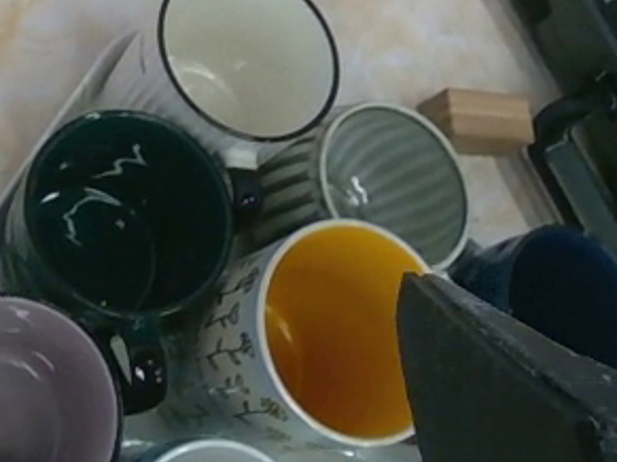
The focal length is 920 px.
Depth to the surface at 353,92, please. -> 555mm.
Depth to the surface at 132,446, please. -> 406mm.
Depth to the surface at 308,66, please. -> 432mm.
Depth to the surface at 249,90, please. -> 464mm.
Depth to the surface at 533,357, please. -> 113mm.
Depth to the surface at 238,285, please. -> 361mm.
